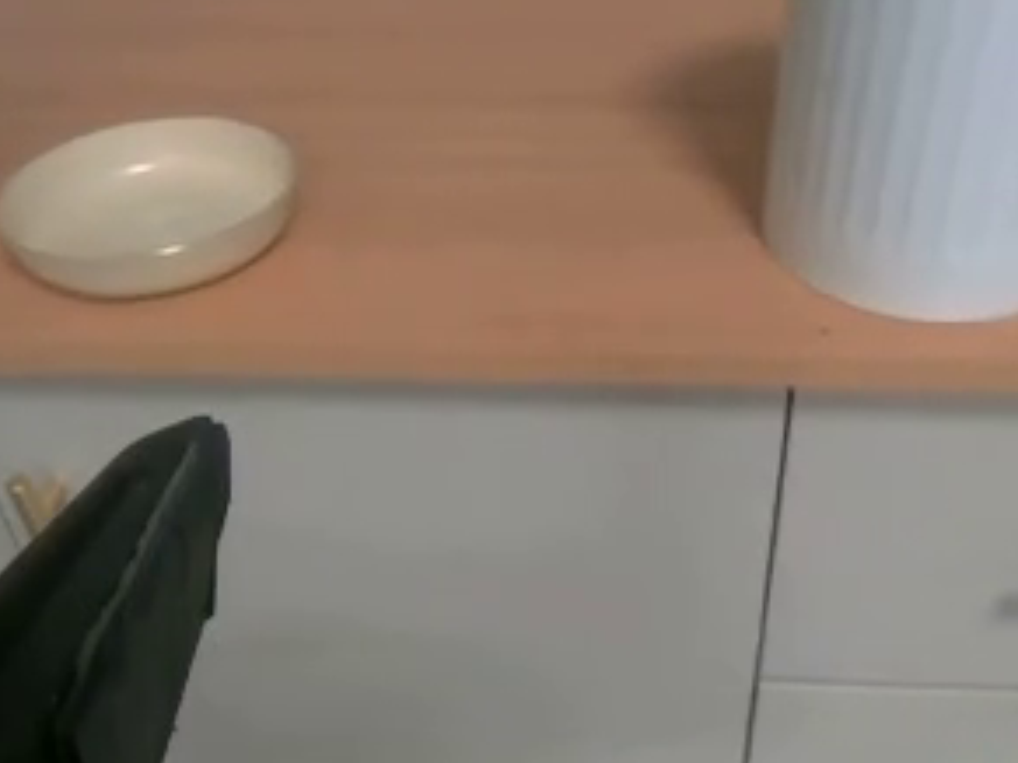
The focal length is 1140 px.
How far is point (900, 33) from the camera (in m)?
0.381
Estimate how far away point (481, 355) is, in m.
0.430
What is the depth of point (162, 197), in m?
0.532
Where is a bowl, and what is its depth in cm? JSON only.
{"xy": [138, 211], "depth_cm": 52.6}
